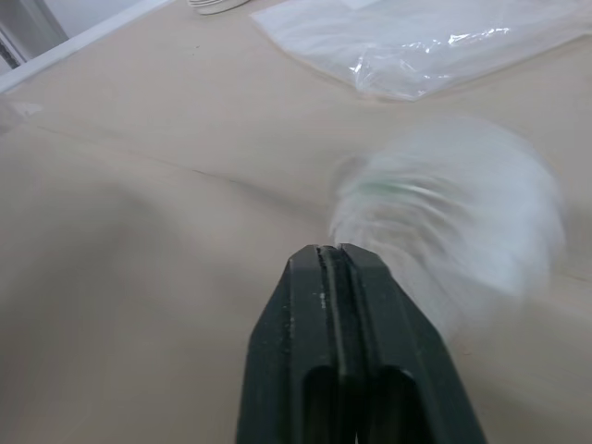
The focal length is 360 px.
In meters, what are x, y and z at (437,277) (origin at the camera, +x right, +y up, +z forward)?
(0.042, -0.016, 0.106)

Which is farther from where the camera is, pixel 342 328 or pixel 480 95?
pixel 480 95

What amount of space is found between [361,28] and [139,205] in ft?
0.73

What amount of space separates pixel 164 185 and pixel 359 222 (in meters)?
0.14

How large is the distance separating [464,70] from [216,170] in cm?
15.7

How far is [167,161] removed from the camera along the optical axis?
23.7cm

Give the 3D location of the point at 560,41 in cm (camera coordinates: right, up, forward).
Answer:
(14.8, 10.3, 20.0)

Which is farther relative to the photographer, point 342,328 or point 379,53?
point 379,53

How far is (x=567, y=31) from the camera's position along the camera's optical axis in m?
0.20

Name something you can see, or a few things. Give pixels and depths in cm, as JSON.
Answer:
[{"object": "white shuttlecock", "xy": [452, 212], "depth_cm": 11.2}]

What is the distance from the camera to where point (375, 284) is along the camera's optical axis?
0.229 feet

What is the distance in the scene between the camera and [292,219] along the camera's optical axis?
16.5cm

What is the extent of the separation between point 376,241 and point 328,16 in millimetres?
292

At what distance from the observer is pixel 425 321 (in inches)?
2.57

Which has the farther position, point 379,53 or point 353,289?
point 379,53

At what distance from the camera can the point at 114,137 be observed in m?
0.28

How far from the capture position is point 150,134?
0.27 meters

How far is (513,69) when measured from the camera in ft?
0.65
